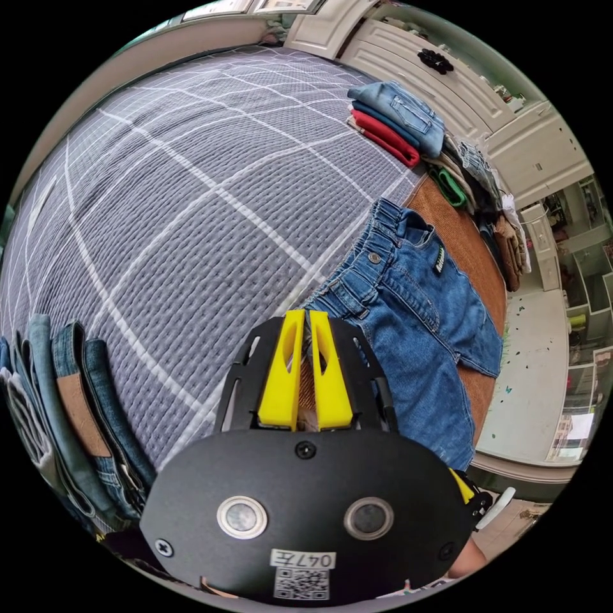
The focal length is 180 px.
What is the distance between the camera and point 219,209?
7.62 inches

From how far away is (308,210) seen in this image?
0.770 feet

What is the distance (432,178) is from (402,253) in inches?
17.07

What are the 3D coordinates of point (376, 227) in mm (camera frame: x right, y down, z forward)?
(106, -130, 248)

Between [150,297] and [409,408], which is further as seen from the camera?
[409,408]

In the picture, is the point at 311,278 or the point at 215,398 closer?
the point at 215,398

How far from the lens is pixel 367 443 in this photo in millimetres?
48

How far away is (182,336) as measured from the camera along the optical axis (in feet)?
0.537

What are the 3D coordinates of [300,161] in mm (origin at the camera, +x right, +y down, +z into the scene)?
(-13, -264, 250)

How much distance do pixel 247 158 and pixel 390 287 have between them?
30.2cm

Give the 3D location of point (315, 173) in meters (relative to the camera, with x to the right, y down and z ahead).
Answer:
(0.014, -0.235, 0.253)

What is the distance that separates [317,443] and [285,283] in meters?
0.178

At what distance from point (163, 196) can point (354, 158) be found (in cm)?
37.7

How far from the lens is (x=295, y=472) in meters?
0.041

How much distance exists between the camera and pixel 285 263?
0.692ft

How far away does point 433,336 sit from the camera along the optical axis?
26.2cm

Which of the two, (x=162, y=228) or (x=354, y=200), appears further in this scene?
(x=354, y=200)

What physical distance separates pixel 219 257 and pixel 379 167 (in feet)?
1.361

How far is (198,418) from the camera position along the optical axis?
0.151 metres

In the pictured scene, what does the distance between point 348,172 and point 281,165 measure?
0.136 metres

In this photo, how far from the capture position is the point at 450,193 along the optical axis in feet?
1.284
